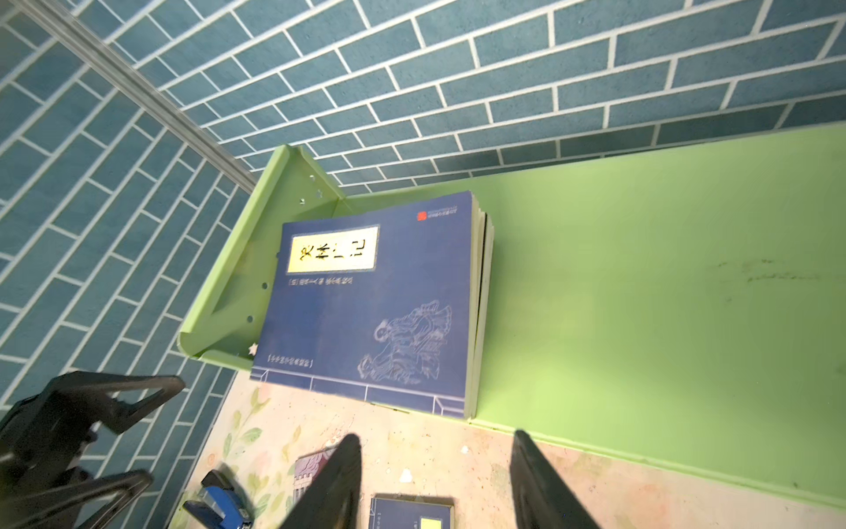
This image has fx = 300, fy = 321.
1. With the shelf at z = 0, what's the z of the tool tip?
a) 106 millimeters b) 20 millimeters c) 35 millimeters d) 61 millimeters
a)
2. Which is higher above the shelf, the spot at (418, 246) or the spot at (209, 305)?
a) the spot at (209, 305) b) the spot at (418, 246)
a)
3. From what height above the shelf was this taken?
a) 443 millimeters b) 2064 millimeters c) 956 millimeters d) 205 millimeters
d)
